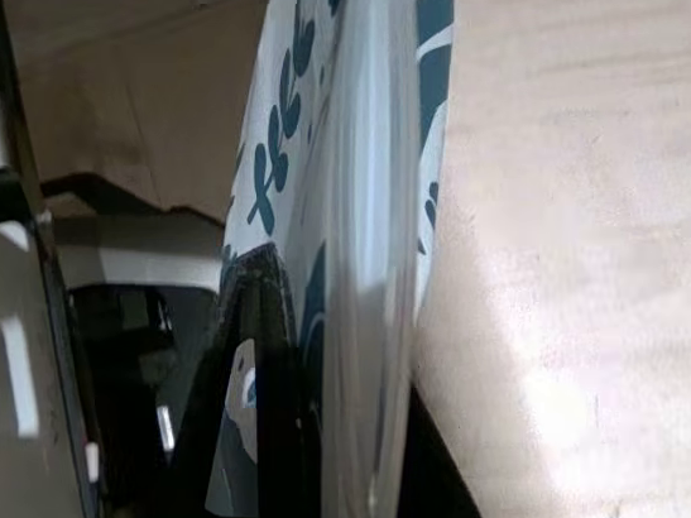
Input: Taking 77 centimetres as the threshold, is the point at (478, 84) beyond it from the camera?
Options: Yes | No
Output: No
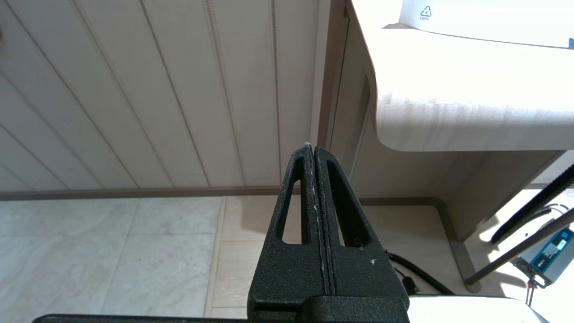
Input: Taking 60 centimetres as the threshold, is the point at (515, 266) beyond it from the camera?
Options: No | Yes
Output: Yes
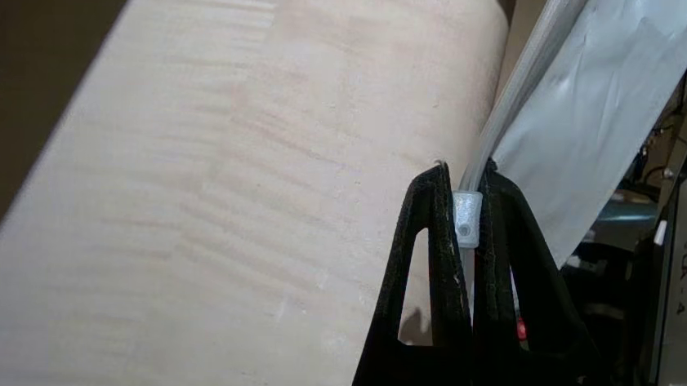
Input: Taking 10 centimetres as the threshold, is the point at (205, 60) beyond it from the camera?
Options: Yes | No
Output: Yes
